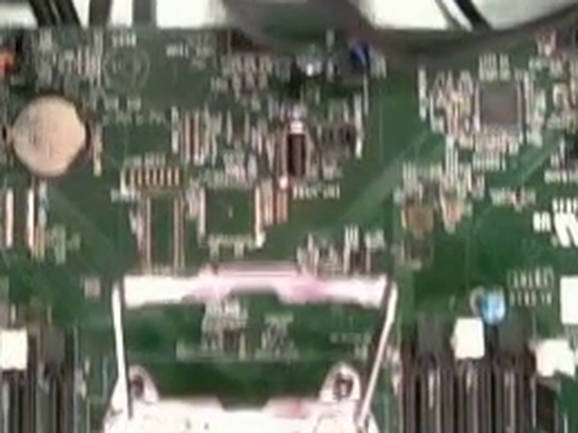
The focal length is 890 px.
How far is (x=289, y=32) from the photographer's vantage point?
0.805 feet

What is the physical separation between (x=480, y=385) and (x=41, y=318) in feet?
0.392

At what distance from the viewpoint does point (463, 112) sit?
0.823ft

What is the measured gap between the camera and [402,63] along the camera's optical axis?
0.247 meters

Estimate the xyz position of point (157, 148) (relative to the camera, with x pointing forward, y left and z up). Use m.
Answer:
(0.241, 0.036, 0.019)

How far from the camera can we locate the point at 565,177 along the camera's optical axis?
25.5 centimetres

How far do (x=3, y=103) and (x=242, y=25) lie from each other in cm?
6.9

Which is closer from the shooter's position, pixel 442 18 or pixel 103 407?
pixel 103 407

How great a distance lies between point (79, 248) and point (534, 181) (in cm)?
12.7

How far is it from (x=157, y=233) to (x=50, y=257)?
3.0 centimetres

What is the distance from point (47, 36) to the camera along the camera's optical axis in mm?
237

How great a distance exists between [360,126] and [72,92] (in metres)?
0.080

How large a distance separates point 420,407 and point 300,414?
0.107 ft

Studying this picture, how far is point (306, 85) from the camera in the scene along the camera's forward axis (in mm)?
245

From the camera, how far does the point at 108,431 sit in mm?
239

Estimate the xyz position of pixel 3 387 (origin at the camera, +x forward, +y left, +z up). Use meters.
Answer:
(0.234, 0.076, -0.045)

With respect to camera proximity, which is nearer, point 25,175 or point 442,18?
point 25,175

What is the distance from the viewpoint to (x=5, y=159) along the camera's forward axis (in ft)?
0.774

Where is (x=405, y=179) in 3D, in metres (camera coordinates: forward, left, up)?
(0.249, -0.032, 0.011)

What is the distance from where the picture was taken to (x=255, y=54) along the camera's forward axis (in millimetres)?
243
